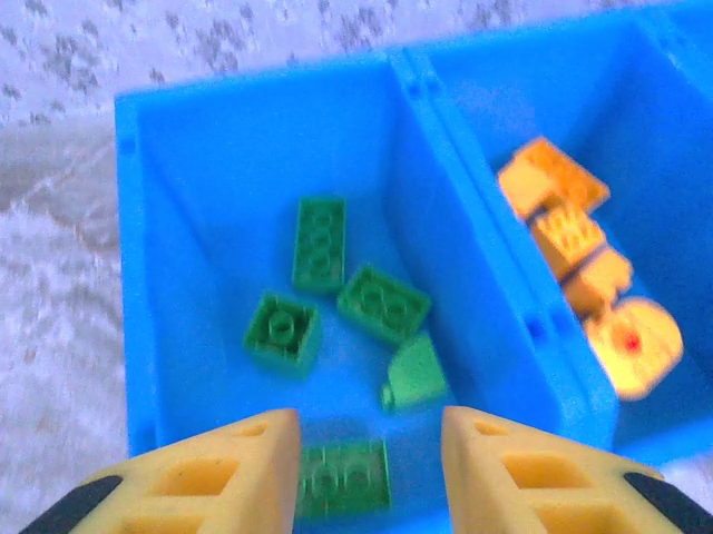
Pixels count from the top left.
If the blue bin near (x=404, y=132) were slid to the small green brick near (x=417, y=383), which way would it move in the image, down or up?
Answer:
down
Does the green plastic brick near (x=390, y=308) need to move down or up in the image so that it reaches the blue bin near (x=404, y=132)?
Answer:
up
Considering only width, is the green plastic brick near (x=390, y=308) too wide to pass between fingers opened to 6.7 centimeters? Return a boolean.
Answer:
false
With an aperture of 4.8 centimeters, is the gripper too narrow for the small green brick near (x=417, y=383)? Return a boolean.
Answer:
false
